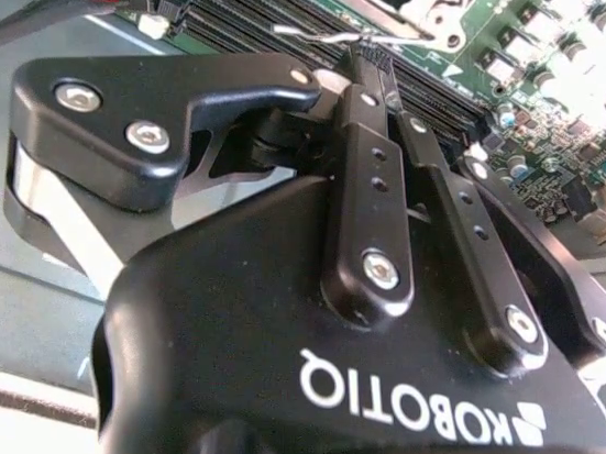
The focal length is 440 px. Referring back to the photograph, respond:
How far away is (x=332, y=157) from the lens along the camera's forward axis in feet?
0.306

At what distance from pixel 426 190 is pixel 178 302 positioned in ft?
0.200

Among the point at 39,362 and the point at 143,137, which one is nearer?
the point at 143,137

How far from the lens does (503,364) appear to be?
0.064 metres

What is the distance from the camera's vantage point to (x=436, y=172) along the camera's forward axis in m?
0.097

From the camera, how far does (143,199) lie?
0.229 ft

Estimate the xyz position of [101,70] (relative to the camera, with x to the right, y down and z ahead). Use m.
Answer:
(-0.035, -0.027, 0.077)

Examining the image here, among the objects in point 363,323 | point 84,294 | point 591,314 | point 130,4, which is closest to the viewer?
point 363,323

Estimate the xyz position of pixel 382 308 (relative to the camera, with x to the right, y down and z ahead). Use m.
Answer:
(0.011, 0.011, 0.060)

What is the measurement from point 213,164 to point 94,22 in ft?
0.386

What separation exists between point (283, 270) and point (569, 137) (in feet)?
0.628

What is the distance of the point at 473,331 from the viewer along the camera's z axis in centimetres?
6.7

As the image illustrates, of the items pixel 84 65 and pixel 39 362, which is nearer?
pixel 84 65

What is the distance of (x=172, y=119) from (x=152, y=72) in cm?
1.4

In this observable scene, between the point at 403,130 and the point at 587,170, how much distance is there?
153 millimetres

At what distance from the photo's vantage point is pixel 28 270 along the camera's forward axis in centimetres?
10.7

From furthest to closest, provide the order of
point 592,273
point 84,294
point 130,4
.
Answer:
1. point 592,273
2. point 130,4
3. point 84,294

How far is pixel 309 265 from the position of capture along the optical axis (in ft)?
0.219

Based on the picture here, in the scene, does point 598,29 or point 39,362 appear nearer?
point 39,362

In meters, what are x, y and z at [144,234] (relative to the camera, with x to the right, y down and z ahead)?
(-0.025, 0.001, 0.069)

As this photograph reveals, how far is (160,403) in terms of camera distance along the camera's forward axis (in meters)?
0.046

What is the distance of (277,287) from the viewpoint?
0.200ft

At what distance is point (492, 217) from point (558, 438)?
2.07 inches
